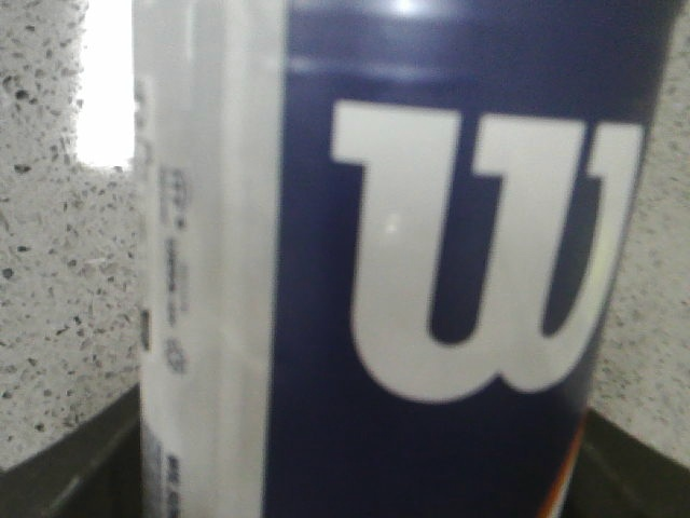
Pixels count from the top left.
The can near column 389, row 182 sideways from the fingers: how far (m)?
Right by 0.002 meters
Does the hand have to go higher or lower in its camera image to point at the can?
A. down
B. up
B
